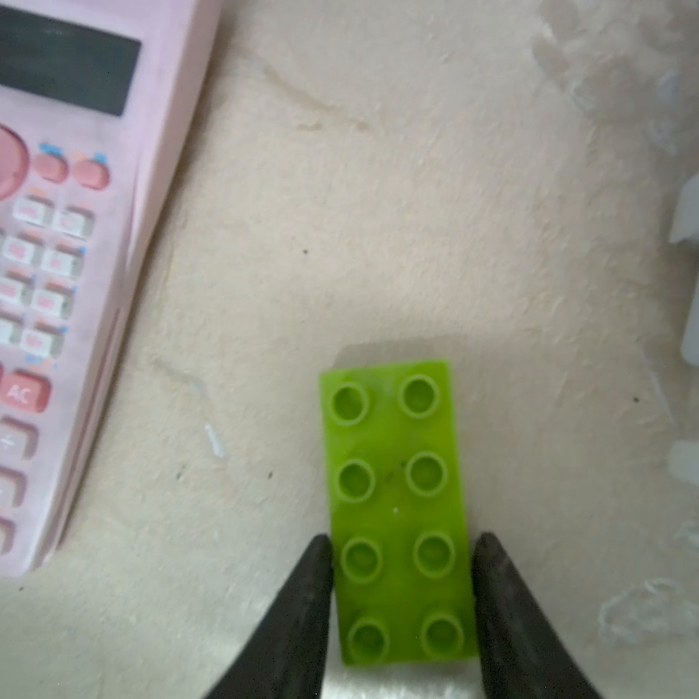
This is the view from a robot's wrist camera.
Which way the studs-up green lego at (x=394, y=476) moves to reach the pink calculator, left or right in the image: left.
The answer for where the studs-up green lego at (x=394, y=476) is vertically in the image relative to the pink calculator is down.
